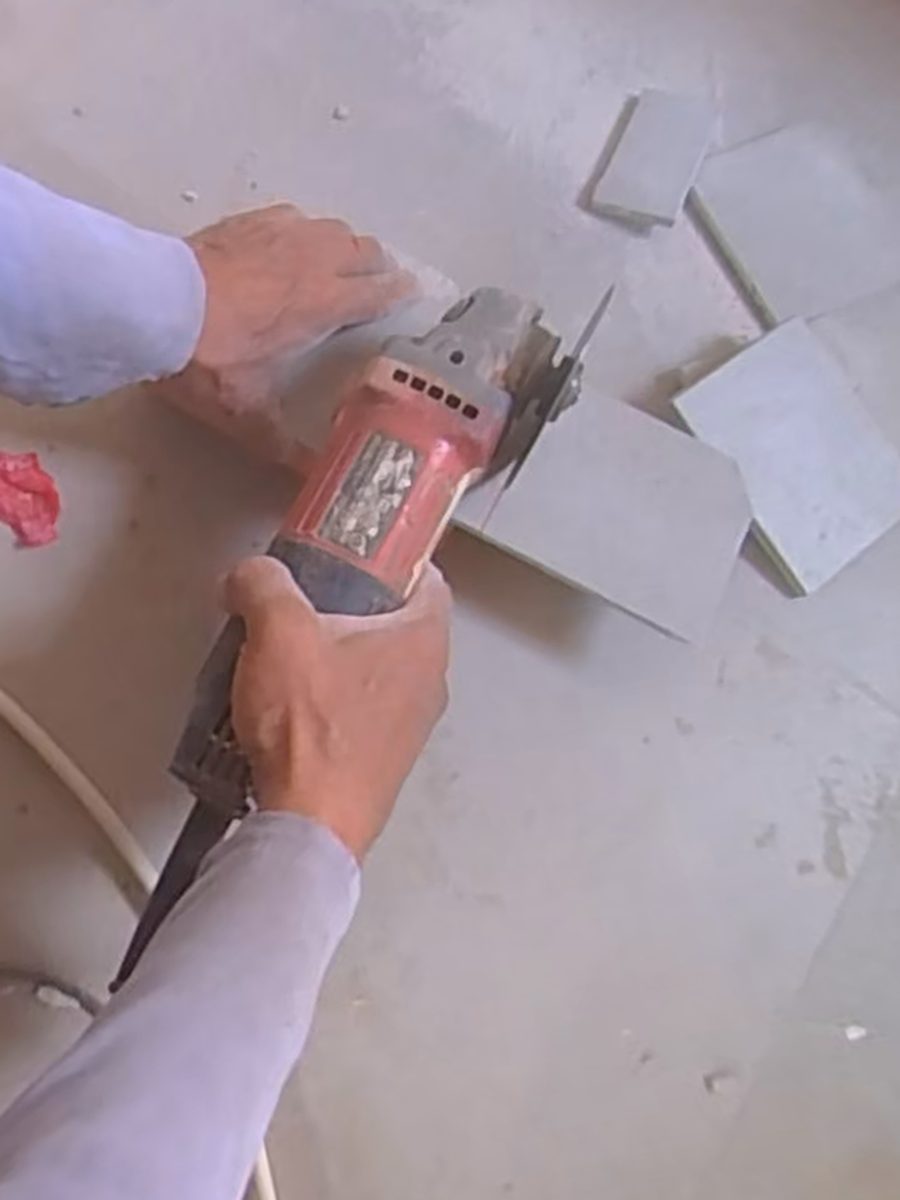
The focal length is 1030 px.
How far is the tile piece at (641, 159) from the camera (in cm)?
63.8
